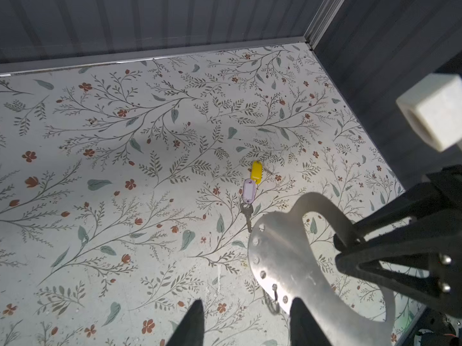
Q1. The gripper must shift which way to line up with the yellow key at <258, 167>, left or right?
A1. right

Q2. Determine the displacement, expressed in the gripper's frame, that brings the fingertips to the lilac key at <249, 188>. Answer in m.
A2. 0.01 right, then 0.10 down, then 0.31 forward

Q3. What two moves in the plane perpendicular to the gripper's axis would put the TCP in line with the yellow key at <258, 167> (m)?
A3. 0.02 right, then 0.08 down

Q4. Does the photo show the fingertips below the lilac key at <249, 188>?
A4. Yes.

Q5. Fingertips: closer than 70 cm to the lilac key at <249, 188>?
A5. Yes.

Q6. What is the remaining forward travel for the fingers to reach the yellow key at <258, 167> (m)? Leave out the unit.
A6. 0.35

